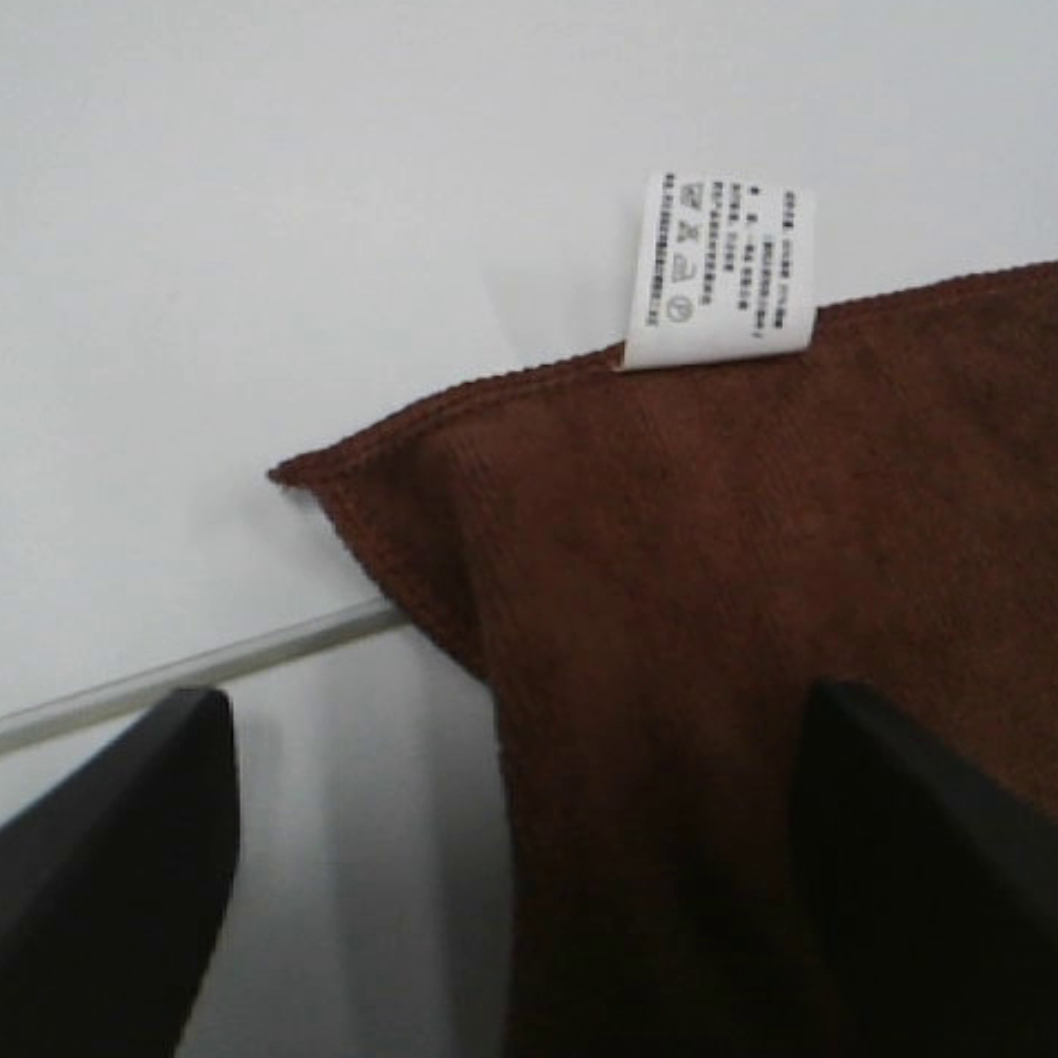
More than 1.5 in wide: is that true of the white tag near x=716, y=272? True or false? False
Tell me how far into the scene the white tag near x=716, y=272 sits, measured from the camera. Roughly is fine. About 16 cm.
